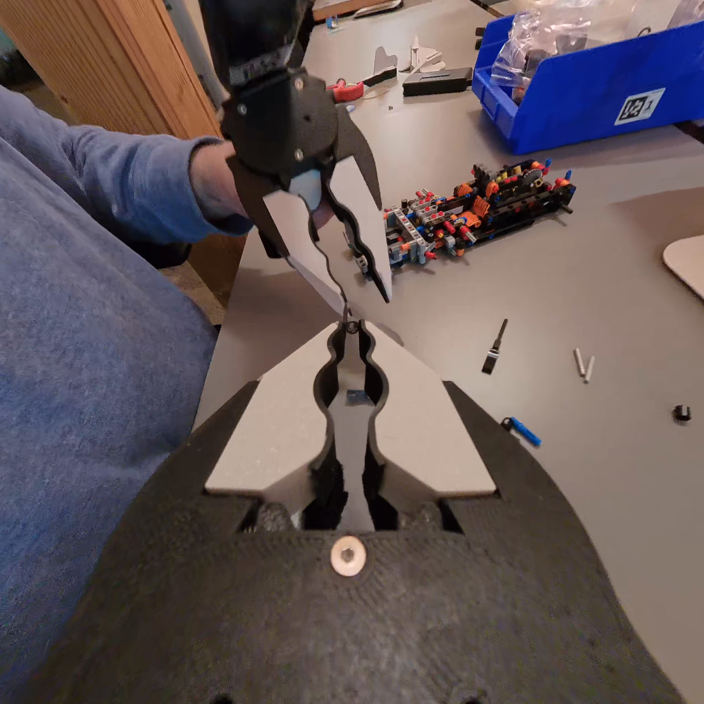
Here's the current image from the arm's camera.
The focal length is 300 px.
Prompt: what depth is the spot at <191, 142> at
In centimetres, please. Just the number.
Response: 25.9

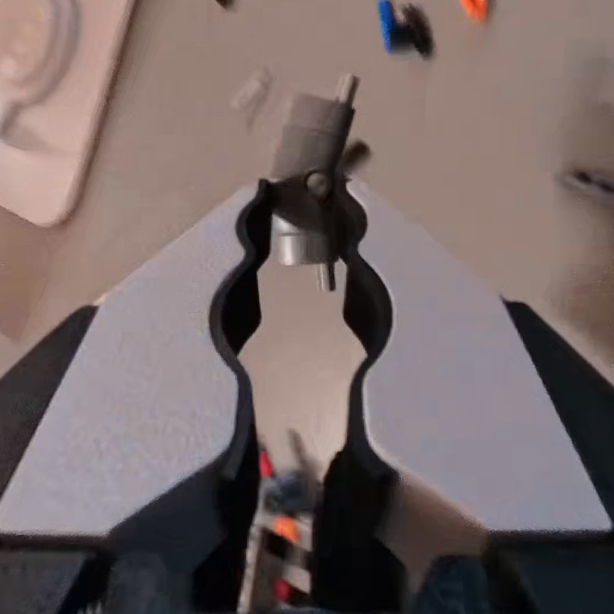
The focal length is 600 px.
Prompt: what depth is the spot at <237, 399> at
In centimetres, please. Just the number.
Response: 7.9

